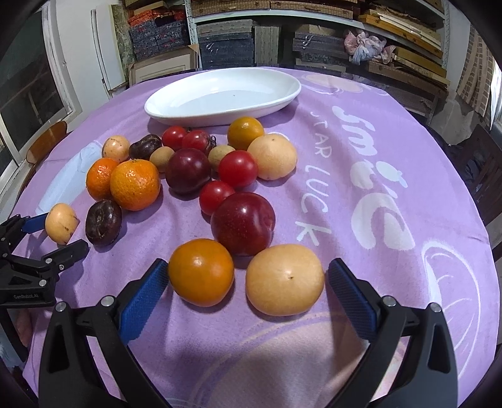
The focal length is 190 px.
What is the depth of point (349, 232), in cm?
13.2
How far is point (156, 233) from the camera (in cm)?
14.2
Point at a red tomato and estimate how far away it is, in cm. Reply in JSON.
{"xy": [215, 191], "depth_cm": 13.8}
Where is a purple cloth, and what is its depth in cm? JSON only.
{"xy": [373, 194], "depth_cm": 13.8}
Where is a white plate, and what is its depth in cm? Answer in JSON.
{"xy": [211, 98], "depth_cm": 30.0}
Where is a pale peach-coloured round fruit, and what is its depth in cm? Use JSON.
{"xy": [285, 278], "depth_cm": 9.3}
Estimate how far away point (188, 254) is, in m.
0.099
